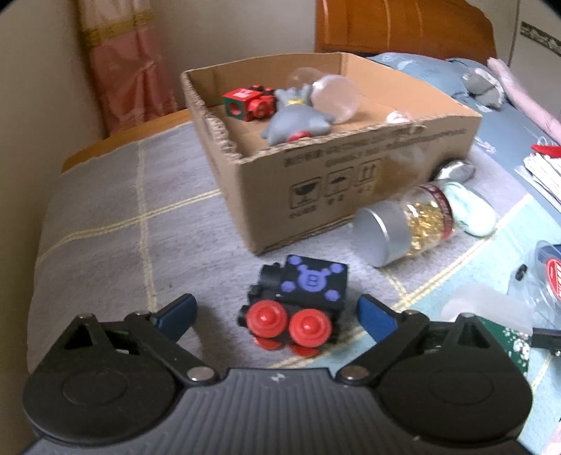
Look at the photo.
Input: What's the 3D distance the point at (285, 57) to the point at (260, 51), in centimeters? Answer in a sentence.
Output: The distance separating the point at (285, 57) and the point at (260, 51) is roughly 89.1 cm.
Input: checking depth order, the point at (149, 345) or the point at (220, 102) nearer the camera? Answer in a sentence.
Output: Weighing the point at (149, 345) against the point at (220, 102) for camera distance, the nearer is the point at (149, 345).
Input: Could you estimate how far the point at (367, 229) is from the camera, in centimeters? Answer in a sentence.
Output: The z-distance from the camera to the point at (367, 229) is 15.7 cm.
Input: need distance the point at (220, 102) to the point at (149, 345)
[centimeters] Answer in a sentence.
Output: The distance separating the point at (220, 102) and the point at (149, 345) is roughly 32.4 cm.
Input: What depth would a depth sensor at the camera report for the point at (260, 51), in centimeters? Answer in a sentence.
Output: The distance from the camera to the point at (260, 51) is 96.9 cm.
